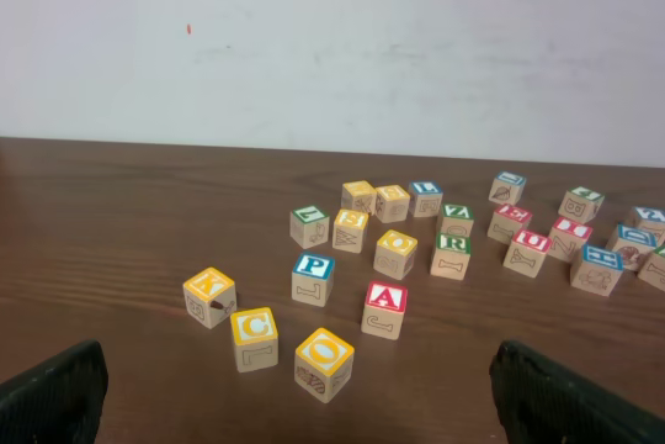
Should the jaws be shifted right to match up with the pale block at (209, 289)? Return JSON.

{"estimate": false}

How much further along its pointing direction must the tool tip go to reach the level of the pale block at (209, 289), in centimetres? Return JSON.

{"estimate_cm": 18.6}

